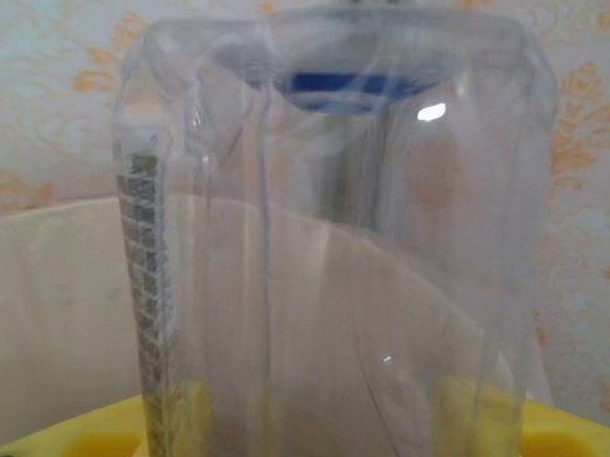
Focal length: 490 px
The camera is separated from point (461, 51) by 0.240 m.
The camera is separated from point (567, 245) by 0.244 m.
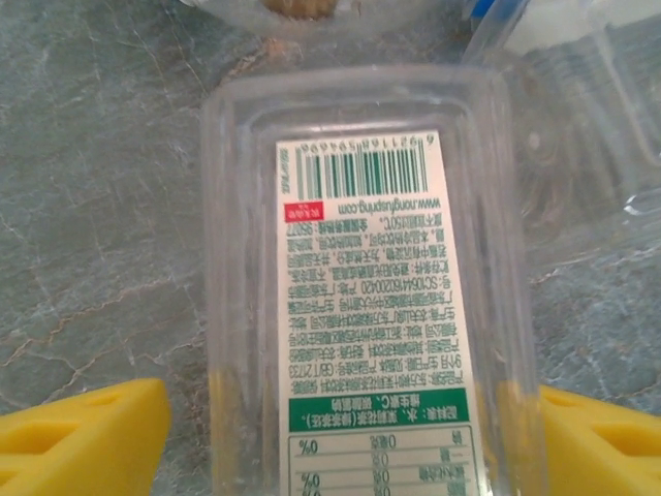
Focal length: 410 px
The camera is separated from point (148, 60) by 0.133 m.
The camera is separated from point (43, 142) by 0.130 m.
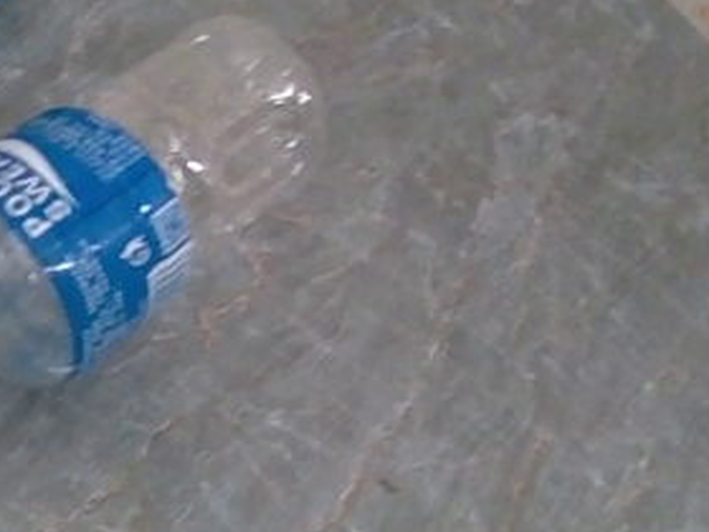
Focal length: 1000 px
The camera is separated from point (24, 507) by 0.256 m.
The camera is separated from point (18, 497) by 0.256 m.
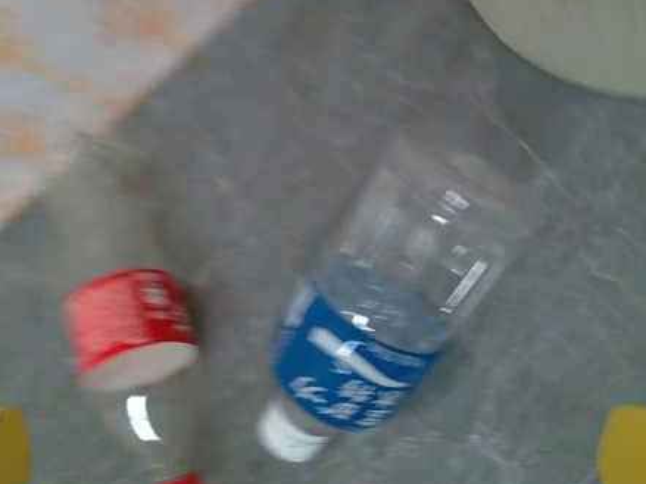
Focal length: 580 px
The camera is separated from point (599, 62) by 0.219 m.
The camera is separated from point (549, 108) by 0.262 m.
